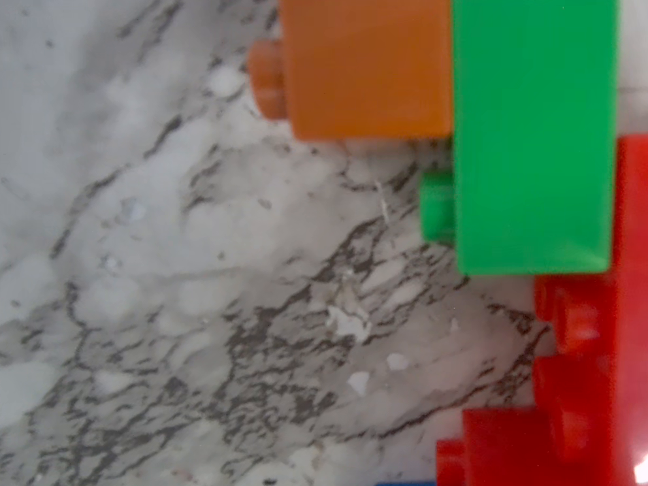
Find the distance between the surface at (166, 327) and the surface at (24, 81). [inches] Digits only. 1.9
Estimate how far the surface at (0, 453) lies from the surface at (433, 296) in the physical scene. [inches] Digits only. 3.8
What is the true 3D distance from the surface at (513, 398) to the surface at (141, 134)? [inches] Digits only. 3.4
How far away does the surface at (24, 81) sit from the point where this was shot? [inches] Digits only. 3.9
